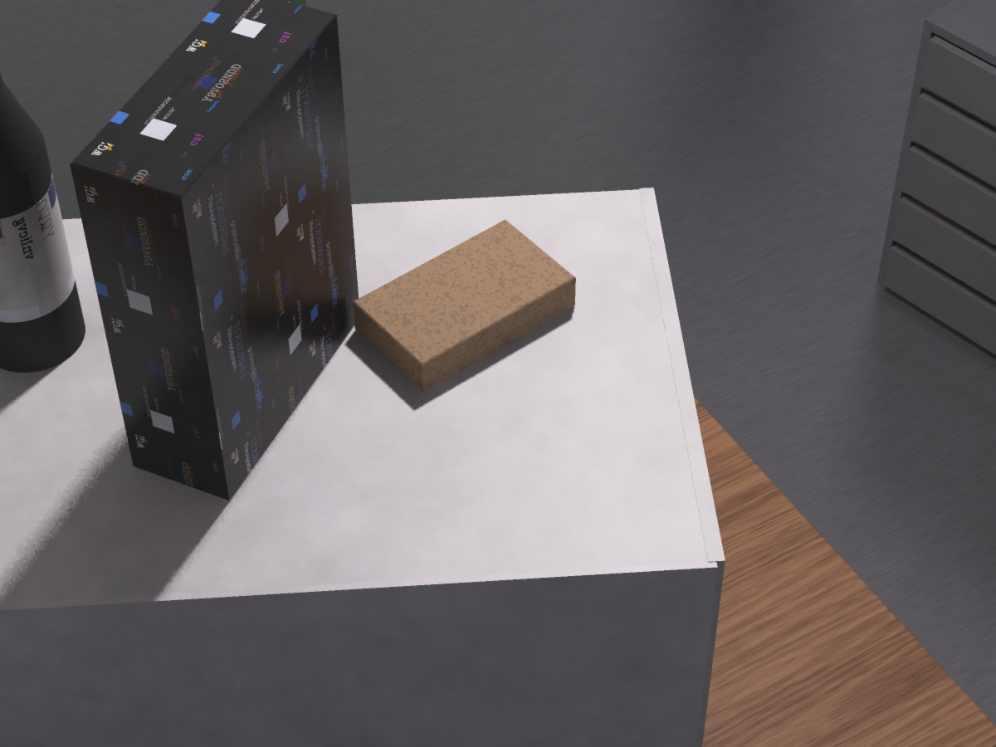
Where along the depth axis is point column 30, row 203, counting from the camera? Reply in plain English. The distance between the camera and point column 30, row 203 comes out to 104.6cm.
In this picture, how far from the camera is point column 419, row 275? Reply in plain English. The estimated depth of point column 419, row 275 from the camera is 114.3cm.
Quick one: depth of the box near column 464, row 305? Reply in plain English. The camera is separated from the box near column 464, row 305 by 112.6cm.
depth from camera for point column 394, row 446
Reply in plain English. Along the camera's viewing axis, point column 394, row 446 is 108.4cm out.
